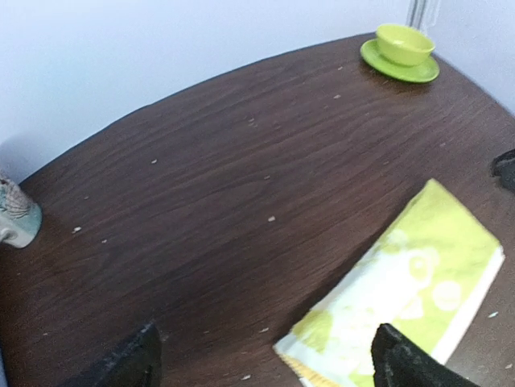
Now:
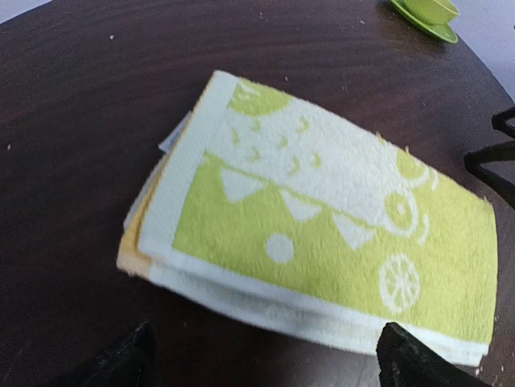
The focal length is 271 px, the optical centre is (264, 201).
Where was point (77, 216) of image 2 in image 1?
[150, 280]
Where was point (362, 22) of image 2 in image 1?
[339, 96]
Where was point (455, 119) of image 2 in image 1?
[422, 166]
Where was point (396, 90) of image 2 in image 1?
[360, 159]
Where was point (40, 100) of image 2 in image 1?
[118, 210]
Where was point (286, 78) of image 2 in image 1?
[268, 177]
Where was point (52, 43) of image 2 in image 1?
[116, 167]
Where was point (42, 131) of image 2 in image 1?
[123, 231]
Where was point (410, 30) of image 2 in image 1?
[389, 83]
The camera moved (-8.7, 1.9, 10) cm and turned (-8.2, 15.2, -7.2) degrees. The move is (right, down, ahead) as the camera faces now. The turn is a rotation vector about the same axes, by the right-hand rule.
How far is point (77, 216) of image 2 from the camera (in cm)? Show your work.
In image 1: (150, 280)
Lens distortion: too large to triangulate
Depth by eye: about 12.4 cm
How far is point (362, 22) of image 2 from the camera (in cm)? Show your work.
In image 1: (339, 96)
Lens distortion: too large to triangulate
Depth by eye: about 27.2 cm
